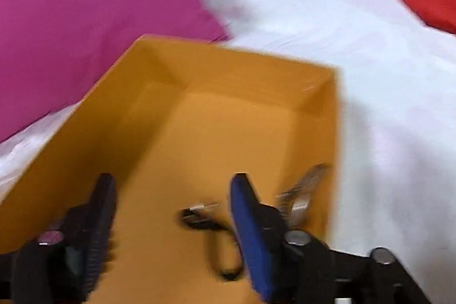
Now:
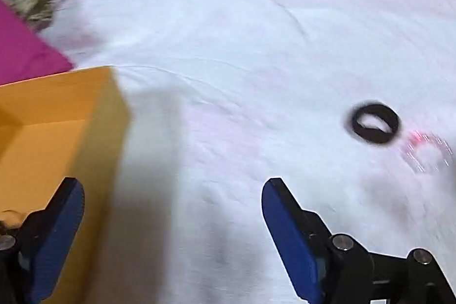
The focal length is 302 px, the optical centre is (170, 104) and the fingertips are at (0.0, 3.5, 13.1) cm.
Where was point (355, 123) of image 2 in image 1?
out of view
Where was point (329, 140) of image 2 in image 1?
out of view
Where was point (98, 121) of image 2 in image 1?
[327, 122]
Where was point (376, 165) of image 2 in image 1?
out of view
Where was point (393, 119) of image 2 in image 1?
out of view
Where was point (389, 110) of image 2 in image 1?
out of view
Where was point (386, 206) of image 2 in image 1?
out of view
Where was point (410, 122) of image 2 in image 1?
out of view
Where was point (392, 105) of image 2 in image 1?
out of view
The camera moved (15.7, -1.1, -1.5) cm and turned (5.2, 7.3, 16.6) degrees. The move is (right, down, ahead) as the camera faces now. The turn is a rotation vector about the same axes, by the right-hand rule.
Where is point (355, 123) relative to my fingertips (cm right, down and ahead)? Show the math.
In image 1: out of view, so can't triangulate
Estimated depth ≈ 22.6 cm
Right of the camera ≈ 16.1 cm
Down from the camera ≈ 1.7 cm
From the fingertips = (right, down, depth) − fingertips = (16.1, 1.7, 22.6) − (0.0, 3.5, 13.1) = (16.1, -1.8, 9.5) cm
Would closing now pinch that exact spot? no
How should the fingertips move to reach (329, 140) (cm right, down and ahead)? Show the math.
In image 1: out of view, so can't triangulate
Estimated depth ≈ 23.0 cm
Right of the camera ≈ 13.5 cm
Down from the camera ≈ 3.1 cm
From the fingertips = (right, down, depth) − fingertips = (13.5, 3.1, 23.0) − (0.0, 3.5, 13.1) = (13.5, -0.4, 9.9) cm
Would closing now pinch that exact spot? no
